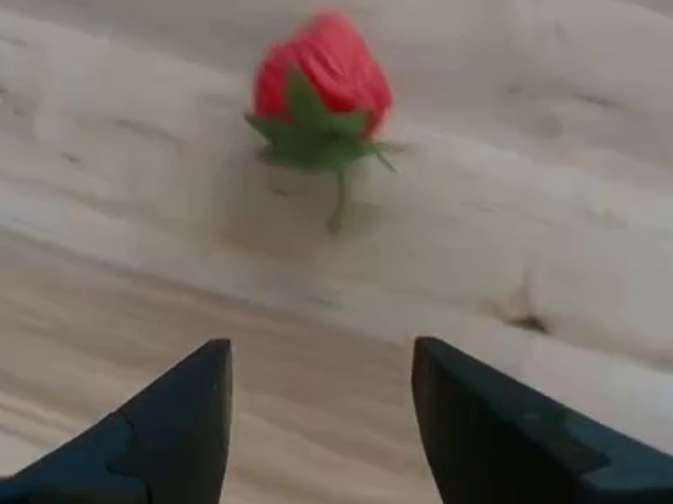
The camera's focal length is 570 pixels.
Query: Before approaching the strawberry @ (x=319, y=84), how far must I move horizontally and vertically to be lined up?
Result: 1mm left and 49mm up in the gripper's frame.
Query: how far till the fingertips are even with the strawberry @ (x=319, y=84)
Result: About 37mm.
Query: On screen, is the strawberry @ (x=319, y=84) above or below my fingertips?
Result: In the 2D image, the strawberry @ (x=319, y=84) is above the fingertips.
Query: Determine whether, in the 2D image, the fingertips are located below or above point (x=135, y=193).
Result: The fingertips appear below point (x=135, y=193) in the 2D image.
